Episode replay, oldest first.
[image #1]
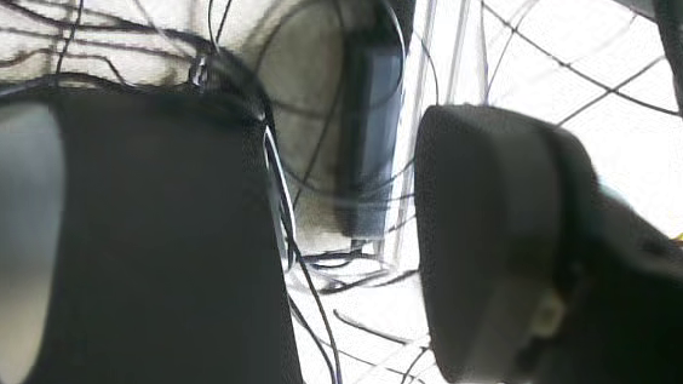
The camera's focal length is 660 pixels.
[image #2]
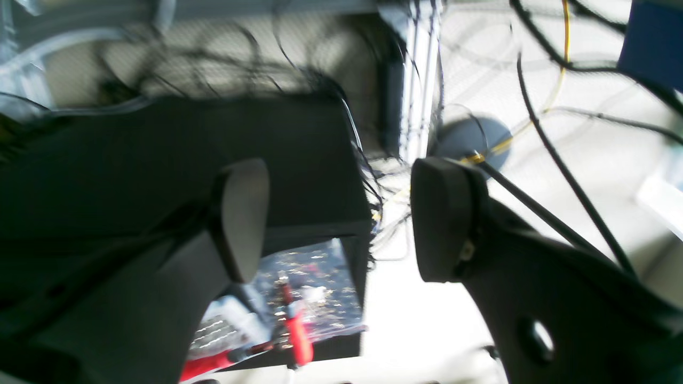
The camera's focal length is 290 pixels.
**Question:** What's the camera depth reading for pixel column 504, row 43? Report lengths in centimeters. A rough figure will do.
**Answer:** 40

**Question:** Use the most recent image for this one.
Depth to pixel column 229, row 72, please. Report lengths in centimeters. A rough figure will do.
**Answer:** 37

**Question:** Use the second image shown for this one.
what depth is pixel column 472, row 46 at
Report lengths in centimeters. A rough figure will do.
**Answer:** 40

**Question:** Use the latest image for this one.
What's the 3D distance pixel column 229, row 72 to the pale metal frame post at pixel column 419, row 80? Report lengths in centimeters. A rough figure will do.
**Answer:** 25

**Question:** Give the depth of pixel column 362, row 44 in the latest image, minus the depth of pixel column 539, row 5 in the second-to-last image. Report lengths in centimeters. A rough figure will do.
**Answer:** -29

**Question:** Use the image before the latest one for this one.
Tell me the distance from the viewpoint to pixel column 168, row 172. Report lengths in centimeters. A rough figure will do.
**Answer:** 47

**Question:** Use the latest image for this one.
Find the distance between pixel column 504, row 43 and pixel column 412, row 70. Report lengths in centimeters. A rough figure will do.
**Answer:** 14

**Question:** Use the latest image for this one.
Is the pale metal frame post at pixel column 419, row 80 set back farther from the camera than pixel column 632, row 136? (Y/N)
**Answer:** N

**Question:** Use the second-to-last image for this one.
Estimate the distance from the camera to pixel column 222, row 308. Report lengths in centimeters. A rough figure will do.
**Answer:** 34

